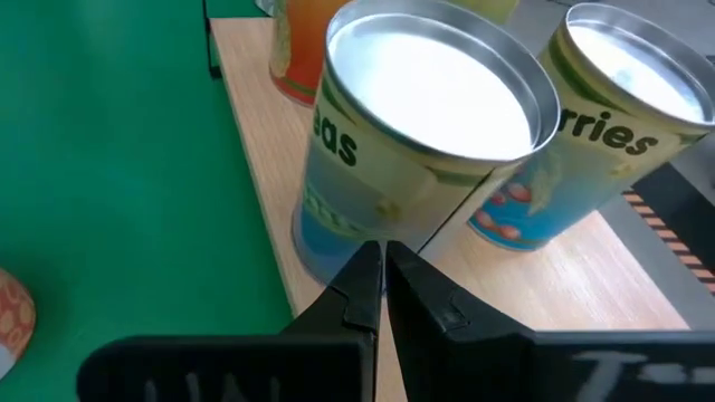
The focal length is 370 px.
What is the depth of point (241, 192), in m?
0.22
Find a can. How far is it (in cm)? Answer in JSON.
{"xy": [579, 174], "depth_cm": 14.5}
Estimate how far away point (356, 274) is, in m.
0.08
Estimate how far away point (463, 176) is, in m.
0.09
